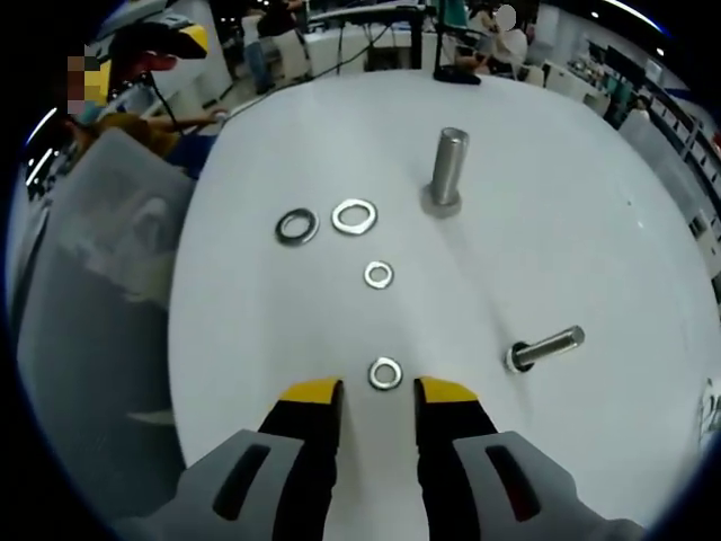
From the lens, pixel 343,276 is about 150 mm away.
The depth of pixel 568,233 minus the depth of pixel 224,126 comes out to -143 mm.
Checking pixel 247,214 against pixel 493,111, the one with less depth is pixel 247,214.
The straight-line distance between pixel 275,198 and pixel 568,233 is 263 mm.
